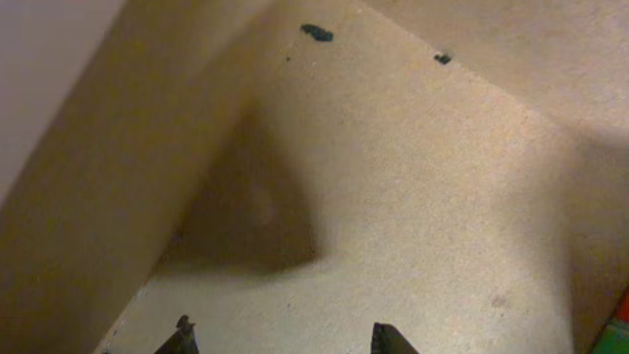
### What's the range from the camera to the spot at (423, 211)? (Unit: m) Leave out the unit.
0.127

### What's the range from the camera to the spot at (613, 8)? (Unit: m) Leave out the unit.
0.087

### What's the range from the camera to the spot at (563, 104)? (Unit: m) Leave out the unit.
0.124

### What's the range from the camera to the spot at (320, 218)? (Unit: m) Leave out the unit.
0.123

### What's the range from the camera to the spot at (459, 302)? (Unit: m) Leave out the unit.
0.128

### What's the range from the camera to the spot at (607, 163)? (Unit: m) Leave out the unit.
0.137

